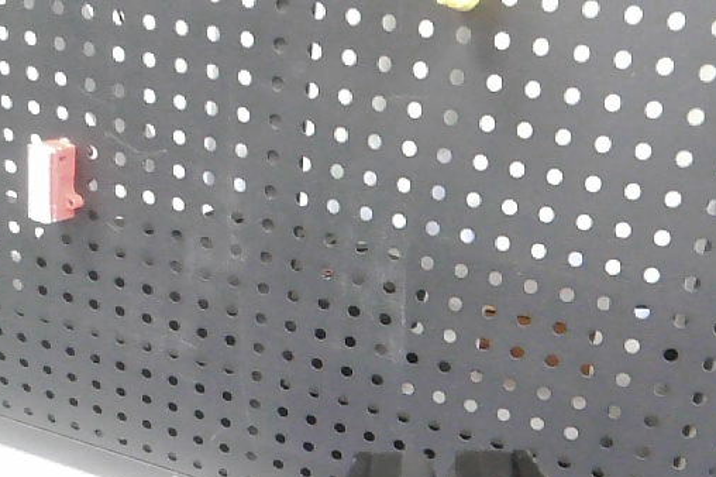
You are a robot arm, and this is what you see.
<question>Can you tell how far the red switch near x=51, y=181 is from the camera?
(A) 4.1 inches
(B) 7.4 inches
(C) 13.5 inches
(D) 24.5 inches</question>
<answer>C</answer>
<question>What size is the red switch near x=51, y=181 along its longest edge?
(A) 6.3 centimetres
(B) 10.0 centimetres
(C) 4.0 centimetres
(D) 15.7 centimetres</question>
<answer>C</answer>
